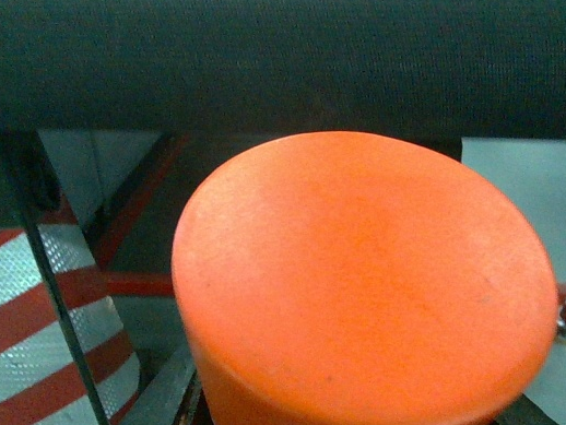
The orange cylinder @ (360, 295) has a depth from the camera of 56 millimeters.
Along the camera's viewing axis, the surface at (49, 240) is 562 millimeters out.
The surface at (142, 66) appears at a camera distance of 212 millimeters.
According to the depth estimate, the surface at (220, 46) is 205 millimeters from the camera.
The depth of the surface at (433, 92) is 205 millimeters.
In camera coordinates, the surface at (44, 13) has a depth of 204 millimeters.
